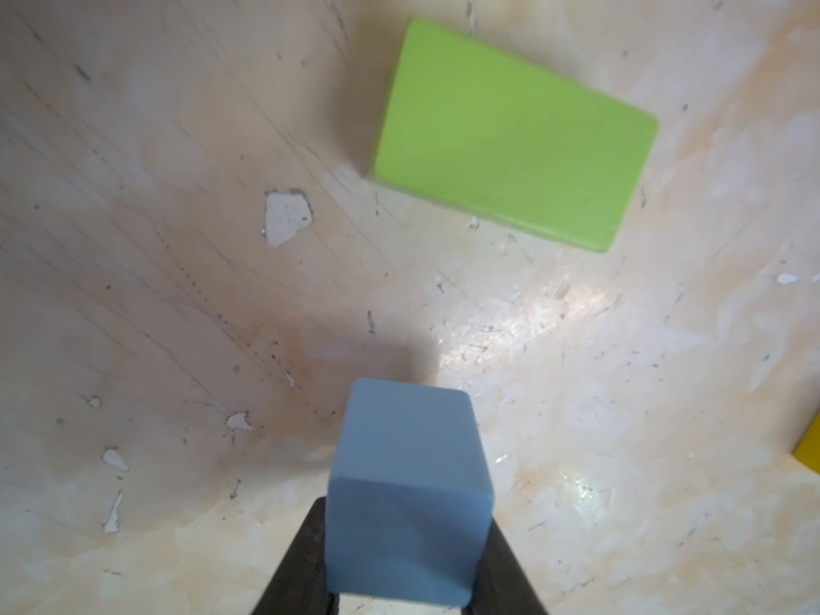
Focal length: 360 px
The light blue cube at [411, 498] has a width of 3.1 cm.
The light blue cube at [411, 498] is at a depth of 6.6 cm.
